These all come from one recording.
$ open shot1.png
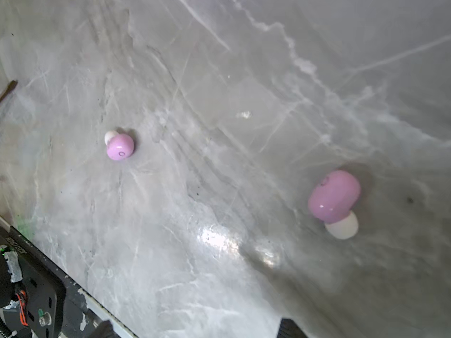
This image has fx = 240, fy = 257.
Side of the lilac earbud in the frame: right.
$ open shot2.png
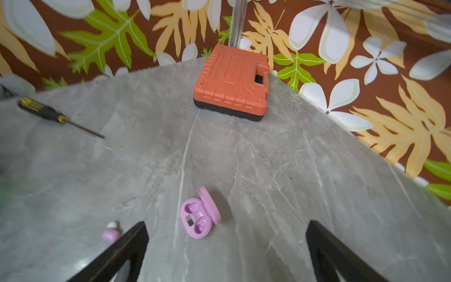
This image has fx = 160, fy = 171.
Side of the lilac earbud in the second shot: left.
